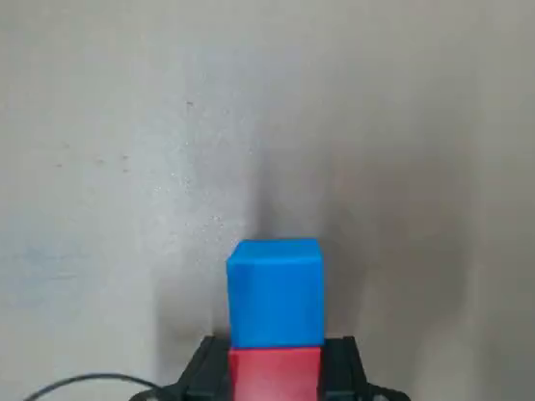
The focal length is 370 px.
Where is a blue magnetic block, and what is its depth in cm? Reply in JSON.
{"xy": [276, 275], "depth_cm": 13.2}
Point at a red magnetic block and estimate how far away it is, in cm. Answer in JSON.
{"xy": [274, 380], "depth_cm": 13.2}
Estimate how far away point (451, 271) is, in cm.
17.6
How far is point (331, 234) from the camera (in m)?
0.171
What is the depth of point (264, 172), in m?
0.166
